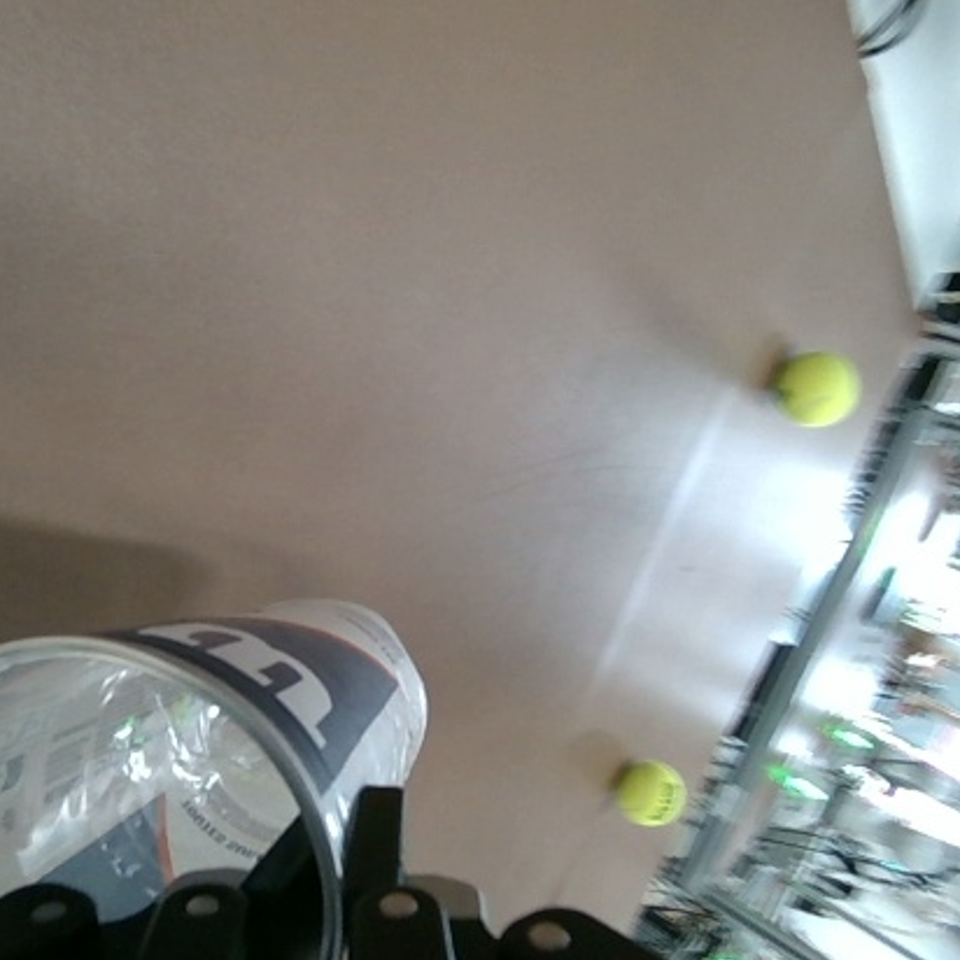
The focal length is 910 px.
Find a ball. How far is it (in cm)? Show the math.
Location: (653, 788)
Endpoints: (616, 794), (686, 794)
Size in pixels = 686 - 616 = 70 px
True size: about 7.2 cm
Distance from the camera = focal length * true size / size in pixels = 910 * 7.2 / 70 = 93.6 cm
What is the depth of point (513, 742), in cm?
68.1
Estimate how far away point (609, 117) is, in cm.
43.4
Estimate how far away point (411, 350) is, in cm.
38.8
